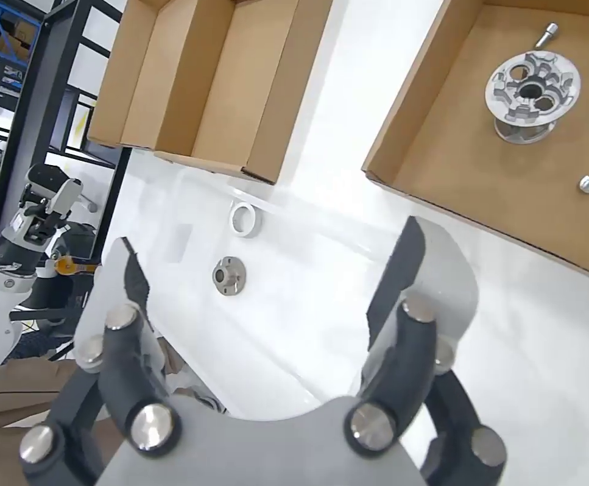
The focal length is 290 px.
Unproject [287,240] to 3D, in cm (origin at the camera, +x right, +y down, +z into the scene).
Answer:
(-1.2, 0.1, 38.1)

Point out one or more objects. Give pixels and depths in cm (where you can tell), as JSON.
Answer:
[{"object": "bolt", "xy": [546, 34], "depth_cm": 23.3}, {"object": "white ring", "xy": [245, 217]}, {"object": "small screw", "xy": [588, 184], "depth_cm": 22.3}, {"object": "metal flanged hub", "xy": [229, 274], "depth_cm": 40.2}, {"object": "metal spool-like wheel", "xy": [533, 91], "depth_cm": 20.4}]

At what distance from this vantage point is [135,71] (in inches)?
21.87

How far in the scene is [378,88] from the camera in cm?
32.5

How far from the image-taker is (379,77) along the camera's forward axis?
0.33m

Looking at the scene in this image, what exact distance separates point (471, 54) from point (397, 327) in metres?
0.31

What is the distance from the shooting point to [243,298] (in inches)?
16.24

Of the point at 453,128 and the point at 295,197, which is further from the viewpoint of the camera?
the point at 295,197

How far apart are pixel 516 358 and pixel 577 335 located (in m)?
0.05

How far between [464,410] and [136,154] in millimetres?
696

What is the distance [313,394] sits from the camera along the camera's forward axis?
348 millimetres

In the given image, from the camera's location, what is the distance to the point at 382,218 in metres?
0.32

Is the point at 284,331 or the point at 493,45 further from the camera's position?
the point at 284,331

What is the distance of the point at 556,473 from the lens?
23.2cm

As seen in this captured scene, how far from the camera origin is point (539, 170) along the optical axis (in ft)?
0.80

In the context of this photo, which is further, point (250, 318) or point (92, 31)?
point (92, 31)

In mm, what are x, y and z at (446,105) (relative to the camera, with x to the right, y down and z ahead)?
(149, -133, 282)

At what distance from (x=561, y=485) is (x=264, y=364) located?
29.3cm
